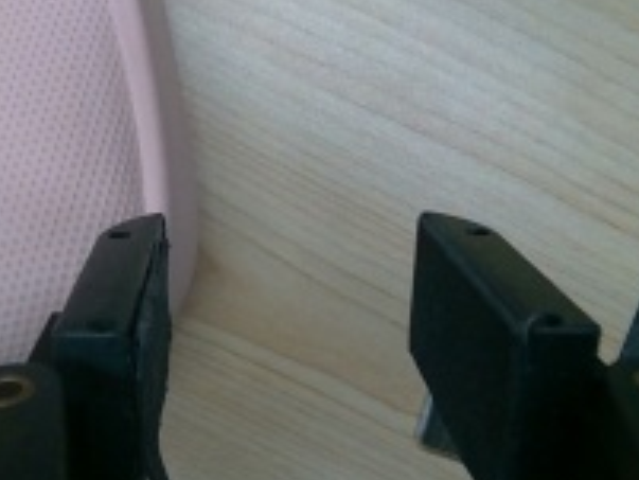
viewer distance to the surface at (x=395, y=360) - 17.4 centimetres.
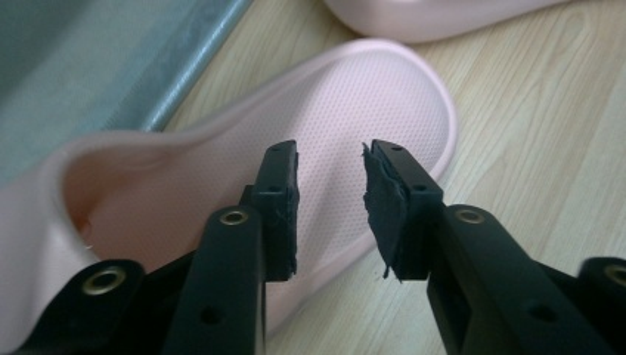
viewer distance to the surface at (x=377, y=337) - 15.3 centimetres.
